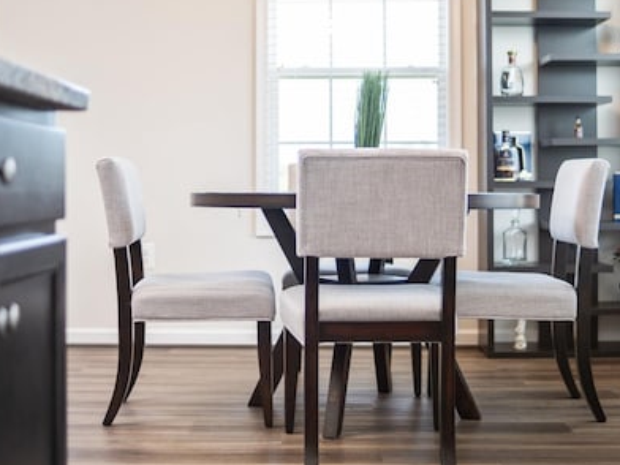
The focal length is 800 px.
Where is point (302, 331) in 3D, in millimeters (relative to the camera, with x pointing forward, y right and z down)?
(2284, -20, 280)

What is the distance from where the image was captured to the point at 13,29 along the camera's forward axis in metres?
4.16

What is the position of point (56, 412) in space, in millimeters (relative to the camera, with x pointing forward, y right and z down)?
(1187, -372, 263)

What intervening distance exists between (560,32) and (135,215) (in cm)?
250

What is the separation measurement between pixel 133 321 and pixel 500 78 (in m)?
2.34

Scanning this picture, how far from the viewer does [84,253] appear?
13.9 feet

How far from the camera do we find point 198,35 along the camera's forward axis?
4.15m

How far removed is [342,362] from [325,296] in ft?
1.49

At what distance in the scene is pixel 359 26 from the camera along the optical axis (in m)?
4.18

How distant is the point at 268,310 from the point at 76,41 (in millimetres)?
2182

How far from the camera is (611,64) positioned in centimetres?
412

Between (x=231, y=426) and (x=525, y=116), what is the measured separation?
2328 mm

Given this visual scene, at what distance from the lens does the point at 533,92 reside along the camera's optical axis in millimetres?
4148

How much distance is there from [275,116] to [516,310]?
1950mm

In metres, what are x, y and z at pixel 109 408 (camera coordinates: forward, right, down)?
(2.80, -0.69, 0.61)

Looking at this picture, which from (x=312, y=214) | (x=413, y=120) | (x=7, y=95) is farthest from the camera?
(x=413, y=120)

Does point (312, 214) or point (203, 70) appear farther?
point (203, 70)

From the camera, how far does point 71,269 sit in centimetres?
422

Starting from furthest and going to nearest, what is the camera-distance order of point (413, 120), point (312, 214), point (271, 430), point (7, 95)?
point (413, 120) → point (271, 430) → point (312, 214) → point (7, 95)

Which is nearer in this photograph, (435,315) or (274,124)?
(435,315)

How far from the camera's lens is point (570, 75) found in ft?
13.5

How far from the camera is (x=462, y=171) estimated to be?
2188 mm

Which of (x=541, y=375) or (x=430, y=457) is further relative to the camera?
(x=541, y=375)
